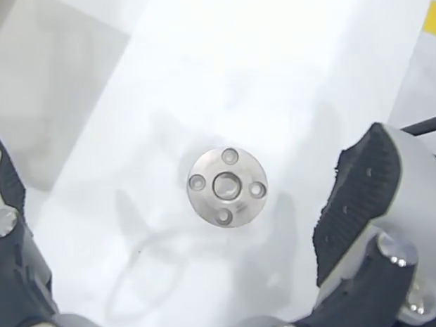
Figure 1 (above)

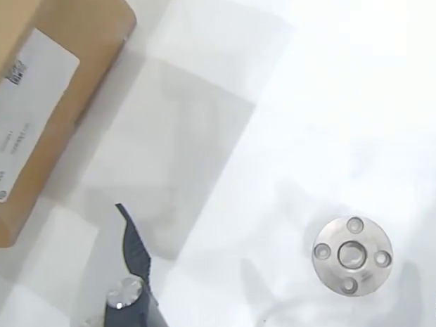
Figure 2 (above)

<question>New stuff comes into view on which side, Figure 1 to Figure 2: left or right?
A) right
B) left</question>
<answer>B</answer>
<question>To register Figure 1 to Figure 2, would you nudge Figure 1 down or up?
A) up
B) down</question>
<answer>B</answer>
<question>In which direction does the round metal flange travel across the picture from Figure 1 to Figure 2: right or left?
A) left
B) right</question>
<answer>B</answer>
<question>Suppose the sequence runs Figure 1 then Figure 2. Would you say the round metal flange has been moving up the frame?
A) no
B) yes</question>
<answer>A</answer>
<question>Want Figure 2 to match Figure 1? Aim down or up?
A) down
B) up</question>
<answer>A</answer>
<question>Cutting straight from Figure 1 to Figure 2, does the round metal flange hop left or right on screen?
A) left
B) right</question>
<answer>B</answer>
